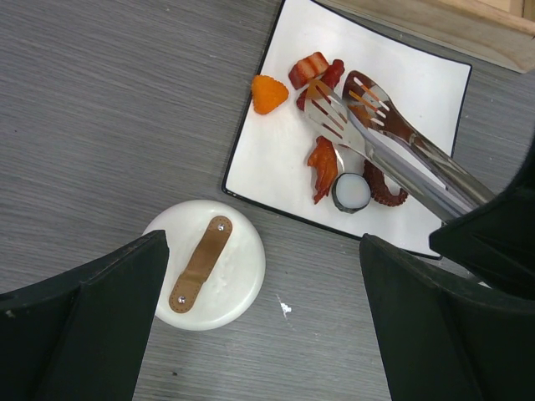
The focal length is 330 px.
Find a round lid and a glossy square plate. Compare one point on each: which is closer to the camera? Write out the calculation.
Round lid: pixel (231, 288), depth ≈ 26.5 cm
Glossy square plate: pixel (268, 175), depth ≈ 29.2 cm
Comparison: 26.5 < 29.2
Answer: round lid
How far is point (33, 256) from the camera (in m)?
0.260
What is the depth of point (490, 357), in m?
0.063
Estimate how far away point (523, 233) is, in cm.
16.2
